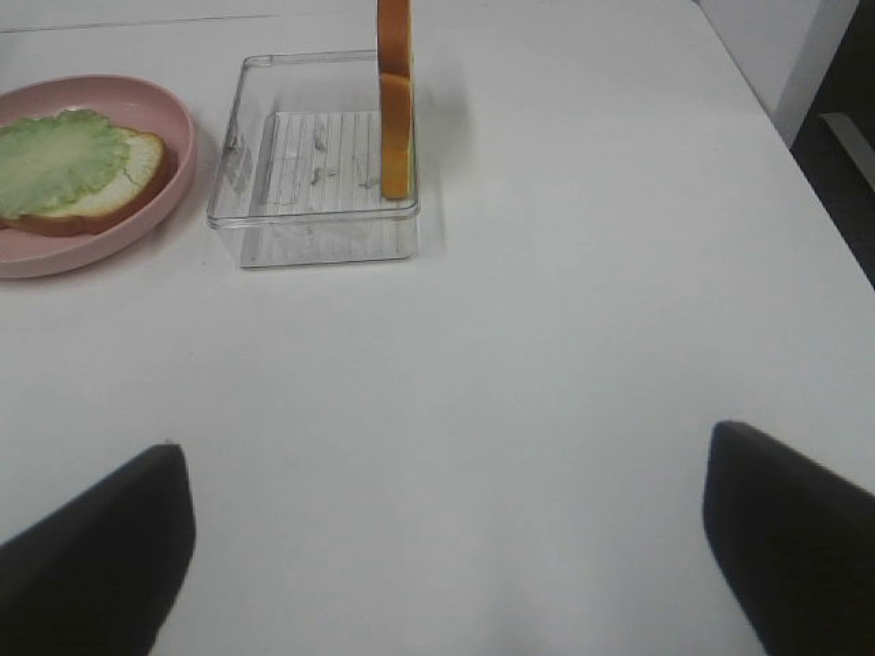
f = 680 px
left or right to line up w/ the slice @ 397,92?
left
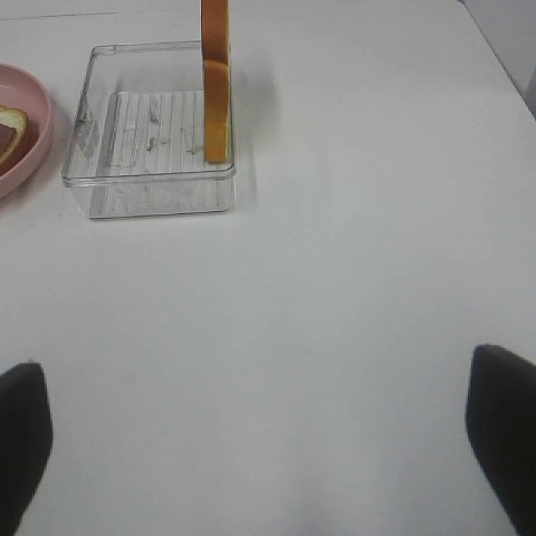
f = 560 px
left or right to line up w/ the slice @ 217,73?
left
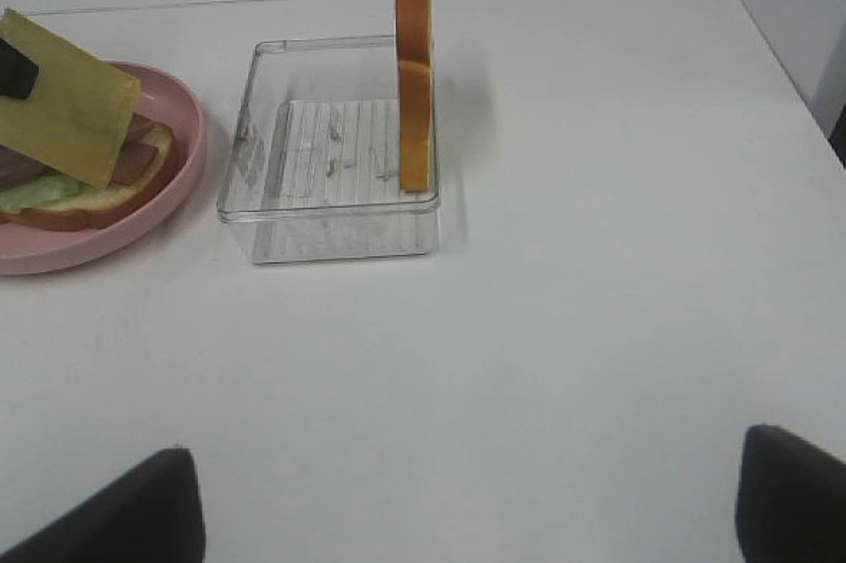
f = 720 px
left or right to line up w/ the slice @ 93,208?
left
